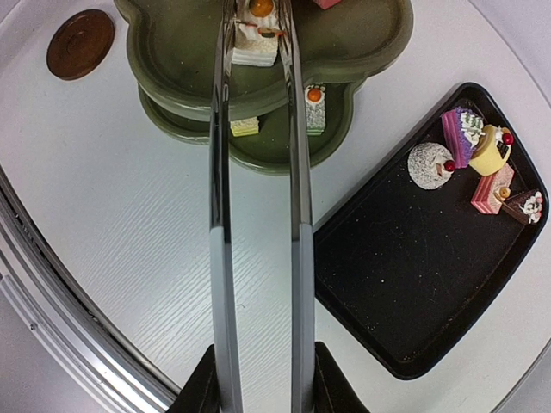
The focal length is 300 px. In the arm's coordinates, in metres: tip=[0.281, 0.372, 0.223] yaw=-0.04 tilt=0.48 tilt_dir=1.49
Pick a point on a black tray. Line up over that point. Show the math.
Black tray: pixel (411, 262)
Going straight down, the gripper lands at: (263, 260)
Offset right in the image ~ 0.176 m
Offset up in the image ~ -0.011 m
Image right, in the arm's axes = (cos(yaw), sin(yaw)) = (cos(-0.04), sin(-0.04)) = (0.999, -0.040)
Image up, in the arm's axes = (-sin(yaw), cos(yaw)) = (0.040, 0.999)
Move = offset right * image right + offset up * image up = 0.176 * (0.999, -0.040) + (-0.011) * (0.040, 0.999) = (0.175, -0.018) m
Target = tip + move = (0.281, 0.372) + (0.175, -0.018) = (0.456, 0.354) m
Length of the move = sqrt(0.175**2 + (-0.018)**2) = 0.176 m
Lined up to begin with (within 0.02 m)? 0.176 >= 0.02, so no
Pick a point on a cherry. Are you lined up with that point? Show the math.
Cherry: pixel (448, 165)
Going straight down, the gripper lands at: (263, 260)
Offset right in the image ~ 0.203 m
Offset up in the image ~ 0.099 m
Image right, in the arm's axes = (cos(yaw), sin(yaw)) = (cos(-0.04), sin(-0.04)) = (0.999, -0.040)
Image up, in the arm's axes = (-sin(yaw), cos(yaw)) = (0.040, 0.999)
Move = offset right * image right + offset up * image up = 0.203 * (0.999, -0.040) + 0.099 * (0.040, 0.999) = (0.207, 0.091) m
Target = tip + move = (0.281, 0.372) + (0.207, 0.091) = (0.488, 0.463) m
Length of the move = sqrt(0.207**2 + 0.091**2) = 0.226 m
Lined up (within 0.02 m)? 0.226 >= 0.02, so no
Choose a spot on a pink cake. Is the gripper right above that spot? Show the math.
Pink cake: pixel (485, 201)
Going straight down, the gripper lands at: (263, 260)
Offset right in the image ~ 0.266 m
Offset up in the image ~ 0.060 m
Image right, in the arm's axes = (cos(yaw), sin(yaw)) = (cos(-0.04), sin(-0.04)) = (0.999, -0.040)
Image up, in the arm's axes = (-sin(yaw), cos(yaw)) = (0.040, 0.999)
Move = offset right * image right + offset up * image up = 0.266 * (0.999, -0.040) + 0.060 * (0.040, 0.999) = (0.268, 0.049) m
Target = tip + move = (0.281, 0.372) + (0.268, 0.049) = (0.549, 0.421) m
Length of the move = sqrt(0.268**2 + 0.049**2) = 0.272 m
Lined up (within 0.02 m)? 0.272 >= 0.02, so no
